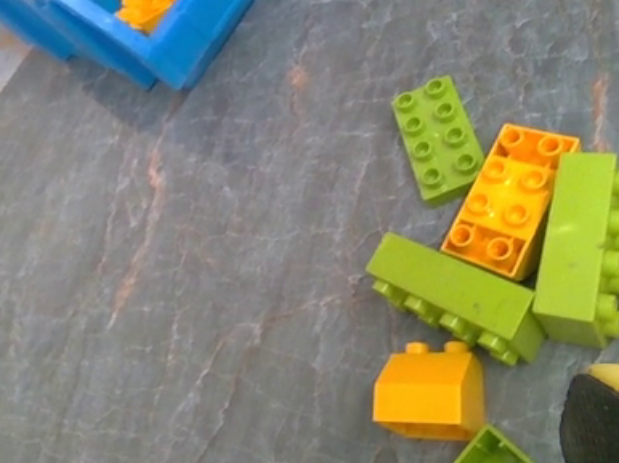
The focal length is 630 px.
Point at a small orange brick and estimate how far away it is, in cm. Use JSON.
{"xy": [428, 391], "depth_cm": 21.9}
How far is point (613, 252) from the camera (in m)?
0.213
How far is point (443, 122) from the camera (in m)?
0.300
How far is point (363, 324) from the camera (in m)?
0.281
